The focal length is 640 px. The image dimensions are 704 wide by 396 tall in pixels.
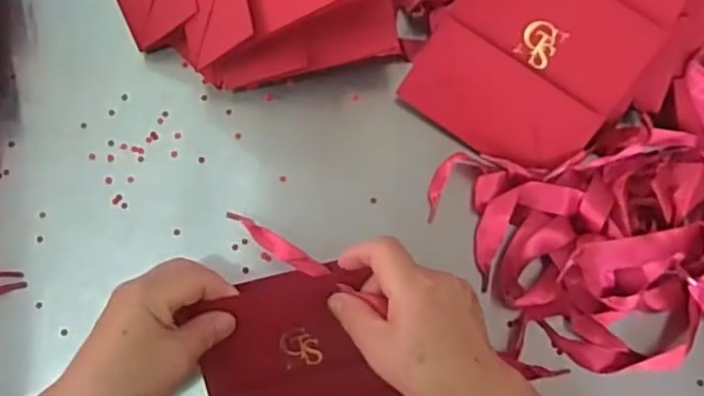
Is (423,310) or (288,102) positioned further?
(288,102)

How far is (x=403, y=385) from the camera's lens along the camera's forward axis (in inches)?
14.98

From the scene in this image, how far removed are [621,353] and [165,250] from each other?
35.0cm

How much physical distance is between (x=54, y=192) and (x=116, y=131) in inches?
2.72

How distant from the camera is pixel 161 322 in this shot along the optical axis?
0.38 meters

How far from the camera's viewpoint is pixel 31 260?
0.49 metres

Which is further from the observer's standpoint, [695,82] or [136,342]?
[695,82]

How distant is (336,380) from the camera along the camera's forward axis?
451 mm

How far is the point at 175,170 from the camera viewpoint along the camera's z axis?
1.675 feet

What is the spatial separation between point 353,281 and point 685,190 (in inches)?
9.81

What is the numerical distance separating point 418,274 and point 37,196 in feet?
1.04

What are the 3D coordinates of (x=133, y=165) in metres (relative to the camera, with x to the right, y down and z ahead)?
(-0.177, -0.026, 0.512)

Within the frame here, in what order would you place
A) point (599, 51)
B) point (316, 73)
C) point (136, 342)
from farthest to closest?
point (316, 73)
point (599, 51)
point (136, 342)

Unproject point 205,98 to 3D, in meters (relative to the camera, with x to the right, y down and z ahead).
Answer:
(-0.121, -0.082, 0.528)

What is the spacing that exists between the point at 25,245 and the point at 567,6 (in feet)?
1.49

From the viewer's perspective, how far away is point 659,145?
51.8 centimetres

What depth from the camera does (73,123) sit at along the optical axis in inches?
20.39

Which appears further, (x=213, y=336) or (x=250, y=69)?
(x=250, y=69)

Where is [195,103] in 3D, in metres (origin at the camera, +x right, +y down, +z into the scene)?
(-0.129, -0.077, 0.525)

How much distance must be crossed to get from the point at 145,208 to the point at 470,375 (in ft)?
0.92

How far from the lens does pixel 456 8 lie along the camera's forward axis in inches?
19.66

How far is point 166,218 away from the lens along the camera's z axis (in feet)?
1.64

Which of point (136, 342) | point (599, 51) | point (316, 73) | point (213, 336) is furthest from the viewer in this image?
point (316, 73)
